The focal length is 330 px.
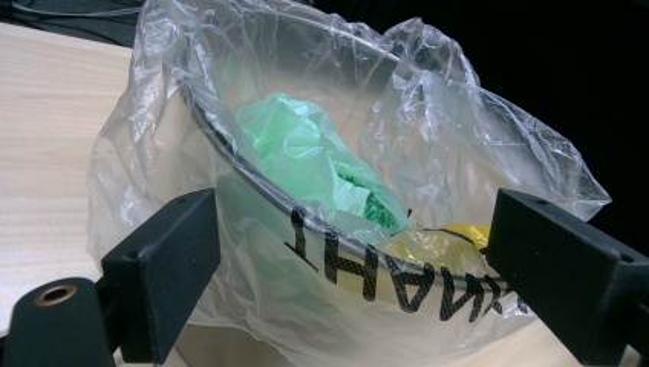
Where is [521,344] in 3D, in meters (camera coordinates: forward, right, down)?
(0.303, 0.181, 0.148)

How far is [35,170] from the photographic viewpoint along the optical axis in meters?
0.227

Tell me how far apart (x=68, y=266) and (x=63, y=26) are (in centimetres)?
183.3

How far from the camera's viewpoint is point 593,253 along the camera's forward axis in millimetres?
68

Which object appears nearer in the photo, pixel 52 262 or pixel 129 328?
pixel 129 328

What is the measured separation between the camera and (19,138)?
240 millimetres

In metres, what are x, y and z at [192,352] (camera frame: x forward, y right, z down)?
(0.189, -0.076, 0.096)

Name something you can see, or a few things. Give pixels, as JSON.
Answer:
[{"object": "clear plastic liner", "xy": [427, 115]}]

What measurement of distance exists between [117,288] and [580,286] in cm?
9.4

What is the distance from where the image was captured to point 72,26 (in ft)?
5.013

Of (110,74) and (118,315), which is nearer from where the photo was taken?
(118,315)

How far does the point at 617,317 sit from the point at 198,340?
0.641 ft

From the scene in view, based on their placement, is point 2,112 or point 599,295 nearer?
point 599,295

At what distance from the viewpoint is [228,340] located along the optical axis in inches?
7.89

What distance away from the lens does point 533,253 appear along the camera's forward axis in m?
0.083

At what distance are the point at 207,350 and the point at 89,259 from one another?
91 millimetres

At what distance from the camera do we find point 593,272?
0.068m

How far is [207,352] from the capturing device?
0.192 meters
